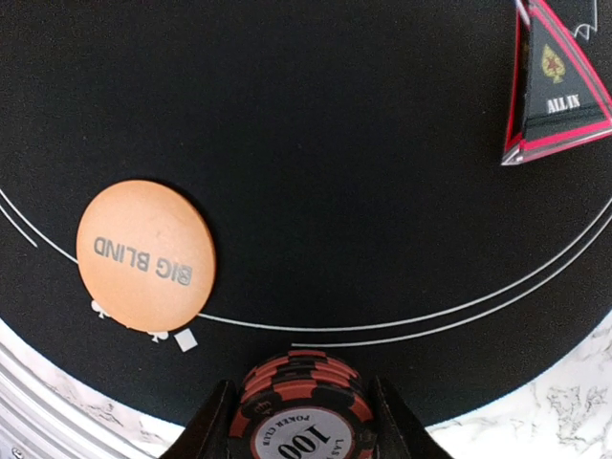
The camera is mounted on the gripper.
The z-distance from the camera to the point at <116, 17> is 84 mm.
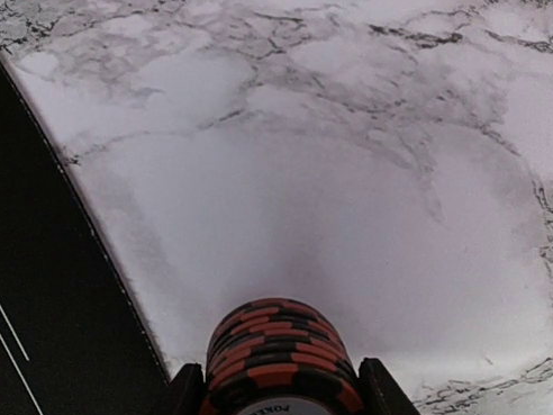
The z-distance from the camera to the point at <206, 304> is 107 mm.
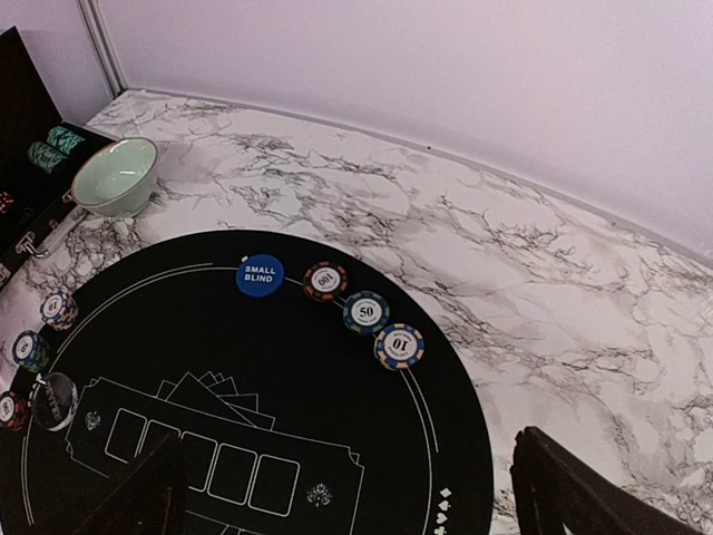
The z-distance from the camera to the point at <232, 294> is 364 mm.
